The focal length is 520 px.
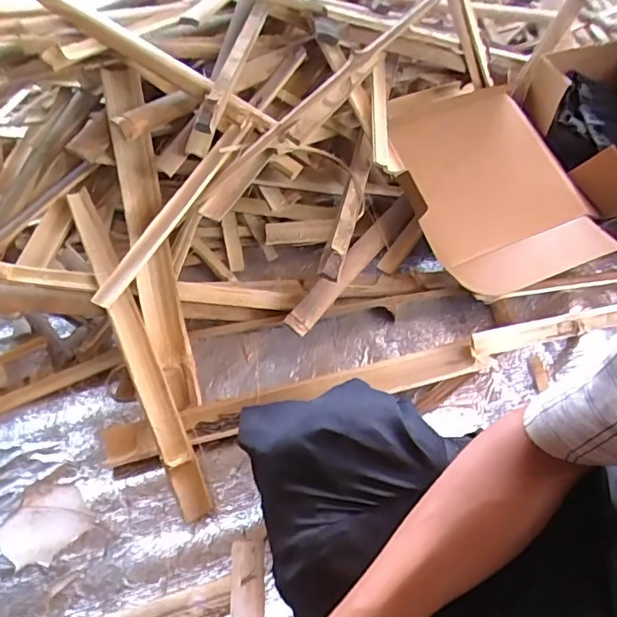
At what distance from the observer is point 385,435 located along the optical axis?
0.492 metres

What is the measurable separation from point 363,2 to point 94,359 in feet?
2.325

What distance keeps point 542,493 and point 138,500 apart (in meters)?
0.458

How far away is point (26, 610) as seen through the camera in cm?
56.5

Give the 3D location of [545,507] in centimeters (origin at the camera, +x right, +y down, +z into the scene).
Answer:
(18.8, 15.8, 41.5)

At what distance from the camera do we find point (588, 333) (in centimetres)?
69.1

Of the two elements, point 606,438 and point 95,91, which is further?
point 95,91

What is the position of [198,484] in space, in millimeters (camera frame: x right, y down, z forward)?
(-132, 210, 628)

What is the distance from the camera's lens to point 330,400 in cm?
53.0

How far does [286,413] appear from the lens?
0.556m

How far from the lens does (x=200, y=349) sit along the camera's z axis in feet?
2.614

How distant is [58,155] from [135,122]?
23.2 cm

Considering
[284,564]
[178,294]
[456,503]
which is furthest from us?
[178,294]

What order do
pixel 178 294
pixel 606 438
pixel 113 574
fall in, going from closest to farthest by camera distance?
1. pixel 606 438
2. pixel 113 574
3. pixel 178 294

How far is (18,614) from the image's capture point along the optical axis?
562mm

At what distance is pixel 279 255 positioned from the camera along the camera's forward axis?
89.6 centimetres

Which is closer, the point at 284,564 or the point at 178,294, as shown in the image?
the point at 284,564

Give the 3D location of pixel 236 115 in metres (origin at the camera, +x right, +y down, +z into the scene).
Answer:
(-0.095, -0.255, 0.694)

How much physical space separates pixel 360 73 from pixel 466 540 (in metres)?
0.640

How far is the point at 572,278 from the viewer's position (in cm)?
77.8

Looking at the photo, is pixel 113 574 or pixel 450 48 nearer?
pixel 113 574

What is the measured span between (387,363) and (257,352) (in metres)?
0.196

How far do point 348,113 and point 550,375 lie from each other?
1.618 feet
